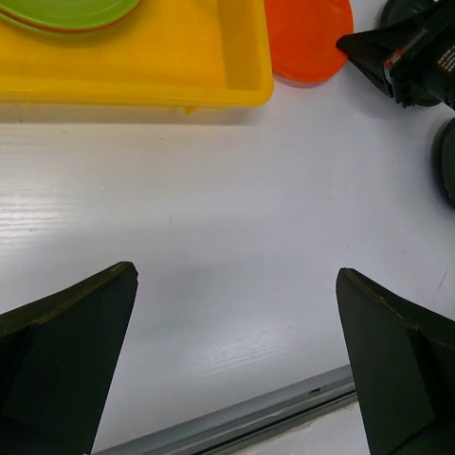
Input: To slip past the lime-green plate @ 64,16 without contact, should the gripper travel along the right or left part of the frame?
[1] left
[2] right
Output: 2
Input: Should a person facing the camera turn right to look at the lime-green plate @ 64,16?
[1] no
[2] yes
Output: 2
